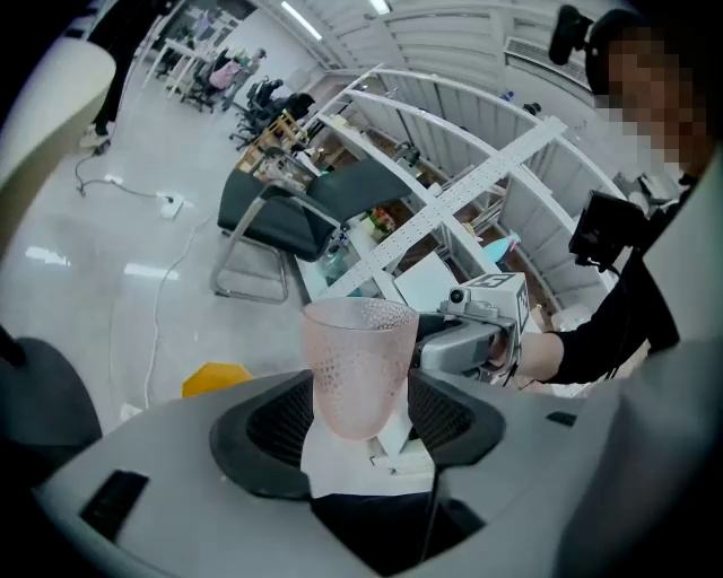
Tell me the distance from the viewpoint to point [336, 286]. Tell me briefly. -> Measured from the camera, point [336, 286] is 38.5 inches away.
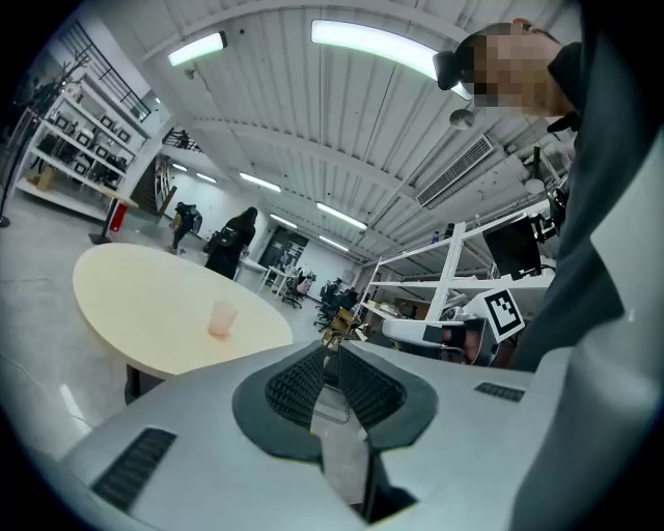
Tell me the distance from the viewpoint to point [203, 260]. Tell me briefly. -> Measured from the camera, point [203, 260] is 143.2 inches away.
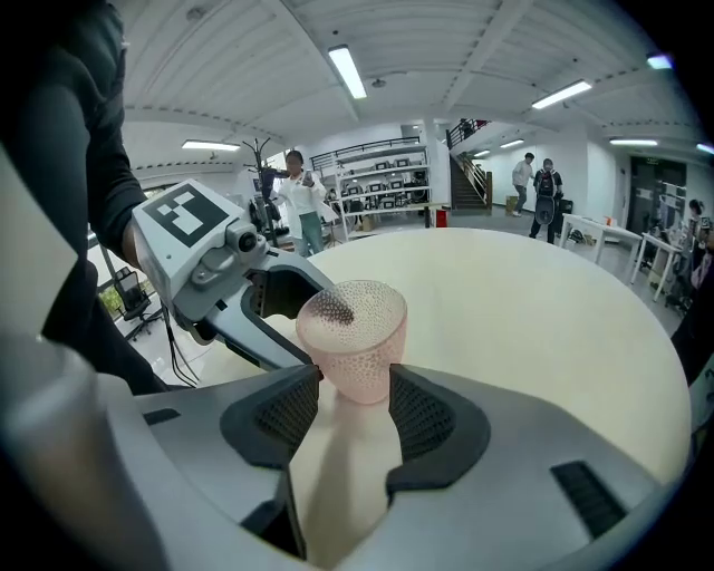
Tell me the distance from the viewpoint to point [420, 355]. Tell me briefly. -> Measured from the camera, point [420, 355] is 8.0 inches away.
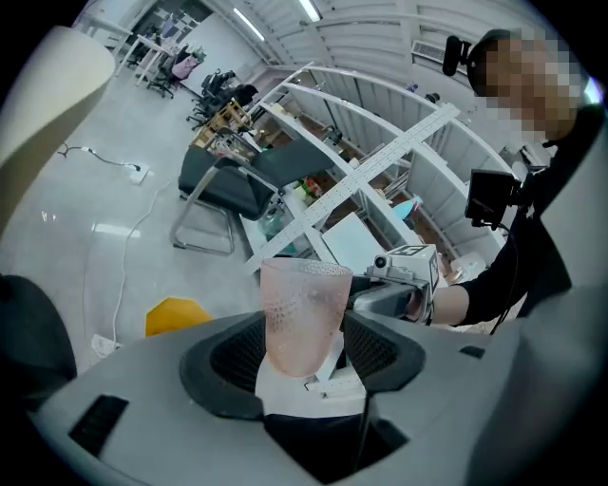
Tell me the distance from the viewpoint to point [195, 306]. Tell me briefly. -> Measured from the camera, point [195, 306] is 15.5 inches away.
